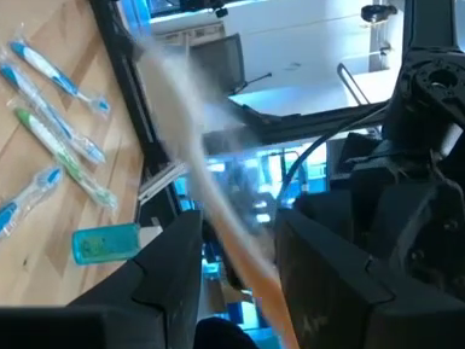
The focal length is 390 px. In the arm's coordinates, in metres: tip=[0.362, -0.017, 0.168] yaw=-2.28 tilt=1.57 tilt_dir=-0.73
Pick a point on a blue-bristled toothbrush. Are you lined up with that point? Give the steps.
Blue-bristled toothbrush: pixel (79, 141)
Spot straight below the gripper: left of the image
Gap right in the image: about 0.058 m
Gap up in the image: about 0.317 m
Image right, in the arm's axes = (cos(yaw), sin(yaw)) = (cos(-2.28), sin(-2.28)) = (-0.651, -0.759)
Image up, in the arm's axes = (-sin(yaw), cos(yaw)) = (0.759, -0.651)
Move = gap right * image right + gap up * image up = 0.058 * (-0.651, -0.759) + 0.317 * (0.759, -0.651) = (0.203, -0.250) m
Target = tip + move = (0.362, -0.017) + (0.203, -0.250) = (0.565, -0.267) m
Length of the move = sqrt(0.203^2 + (-0.250)^2) = 0.322 m
Lined up (within 0.02 m)? 0.322 >= 0.02, so no
